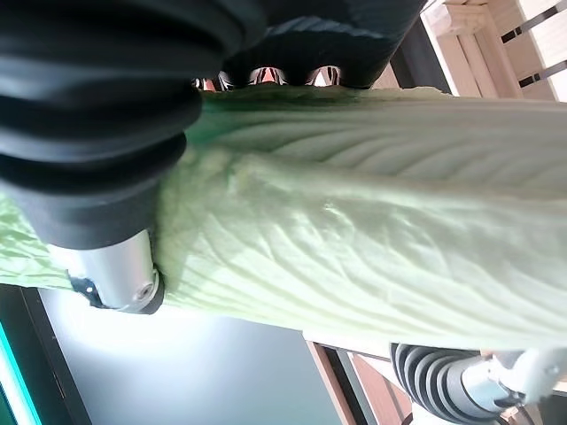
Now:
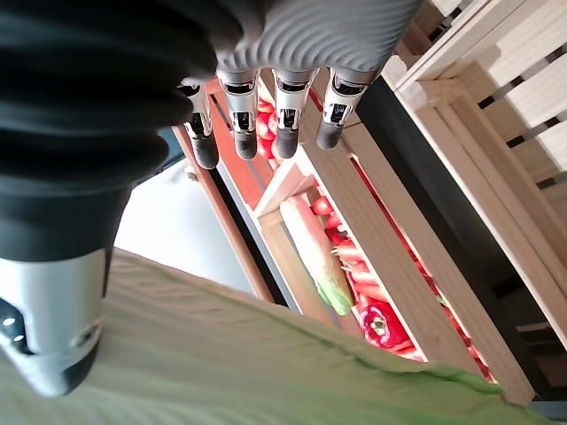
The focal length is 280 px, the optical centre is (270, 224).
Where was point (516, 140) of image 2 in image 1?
[528, 80]
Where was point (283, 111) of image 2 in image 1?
hidden
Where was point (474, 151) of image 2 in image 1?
[486, 88]
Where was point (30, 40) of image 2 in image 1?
on the gripper
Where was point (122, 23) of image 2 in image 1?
on the gripper
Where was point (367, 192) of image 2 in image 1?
hidden
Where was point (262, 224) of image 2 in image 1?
hidden
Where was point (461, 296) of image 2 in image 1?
hidden
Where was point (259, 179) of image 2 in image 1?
hidden
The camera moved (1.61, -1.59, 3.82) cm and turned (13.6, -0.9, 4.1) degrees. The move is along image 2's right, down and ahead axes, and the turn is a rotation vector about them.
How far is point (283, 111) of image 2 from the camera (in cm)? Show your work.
In image 1: hidden, so can't triangulate
Depth by eye ≈ 16.6 cm
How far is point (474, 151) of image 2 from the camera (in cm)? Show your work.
In image 1: (486, 88)
Lens distortion: small
Corrected for the turn = (486, 88) rotated by (-13.6, 0.9, -4.1) degrees = (467, 148)
Parallax in x = 467 − 474 = -7 px, too small to triangulate
Depth by eye ≈ 45.6 cm
